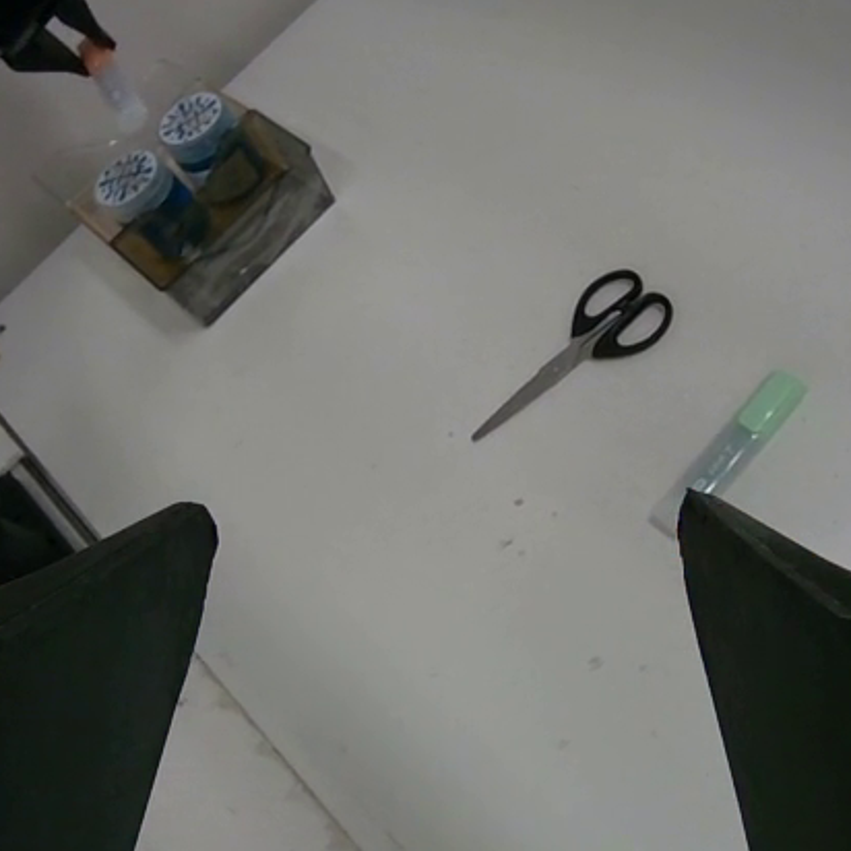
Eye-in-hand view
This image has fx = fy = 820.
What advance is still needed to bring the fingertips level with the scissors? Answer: about 12.1 inches
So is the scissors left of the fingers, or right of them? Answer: right
